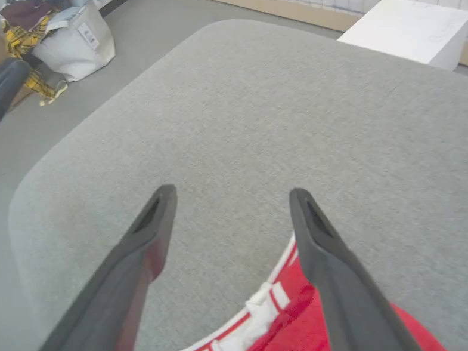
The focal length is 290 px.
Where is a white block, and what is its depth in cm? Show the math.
Location: (413, 30)
Opposite edges: (364, 15), (464, 42)
Apparent size = √((464 - 364)² + (42 - 15)²) = 104 px
Physical size ≈ 23.3 cm
Depth = focal length · physical size / apparent size = 290 · 23.3 / 104 = 65.0 cm
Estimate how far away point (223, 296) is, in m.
0.23
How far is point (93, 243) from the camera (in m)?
0.32
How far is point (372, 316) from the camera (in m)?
0.06
